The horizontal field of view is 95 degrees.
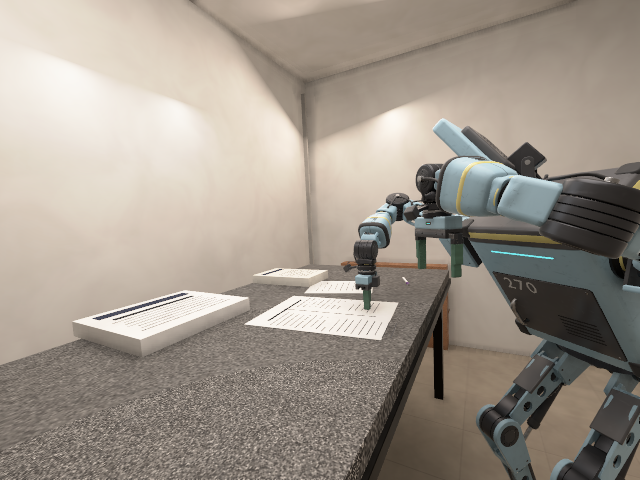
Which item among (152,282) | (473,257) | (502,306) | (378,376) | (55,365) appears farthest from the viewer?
(502,306)

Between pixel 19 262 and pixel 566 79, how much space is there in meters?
3.11

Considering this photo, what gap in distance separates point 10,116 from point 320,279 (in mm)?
1404

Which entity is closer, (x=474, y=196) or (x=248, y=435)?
(x=248, y=435)

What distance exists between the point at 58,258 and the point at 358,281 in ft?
3.96

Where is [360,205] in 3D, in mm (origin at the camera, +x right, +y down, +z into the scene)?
(375, -320, 2722)

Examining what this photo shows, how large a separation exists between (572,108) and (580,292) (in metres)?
1.94

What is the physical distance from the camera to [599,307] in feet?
2.20

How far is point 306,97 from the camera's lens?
288.3cm

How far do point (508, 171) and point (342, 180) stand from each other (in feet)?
7.61

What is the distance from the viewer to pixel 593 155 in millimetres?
1928

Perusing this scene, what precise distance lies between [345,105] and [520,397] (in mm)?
2509

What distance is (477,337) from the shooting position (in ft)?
7.73

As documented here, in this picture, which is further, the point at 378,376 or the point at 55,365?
the point at 55,365

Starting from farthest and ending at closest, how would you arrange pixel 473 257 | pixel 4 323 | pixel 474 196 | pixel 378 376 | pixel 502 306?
pixel 502 306
pixel 4 323
pixel 473 257
pixel 378 376
pixel 474 196

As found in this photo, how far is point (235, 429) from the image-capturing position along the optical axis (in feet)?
1.62

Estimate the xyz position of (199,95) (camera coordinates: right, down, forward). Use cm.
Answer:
(-73.7, -88.3, 179.6)

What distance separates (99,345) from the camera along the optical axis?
87.6 centimetres

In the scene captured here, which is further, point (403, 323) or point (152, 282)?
point (152, 282)

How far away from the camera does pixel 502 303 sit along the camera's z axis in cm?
225.2

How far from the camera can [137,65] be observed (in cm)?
147.0

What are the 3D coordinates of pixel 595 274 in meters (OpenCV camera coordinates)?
(0.588, 0.074, 0.627)

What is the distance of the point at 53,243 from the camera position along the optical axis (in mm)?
1177
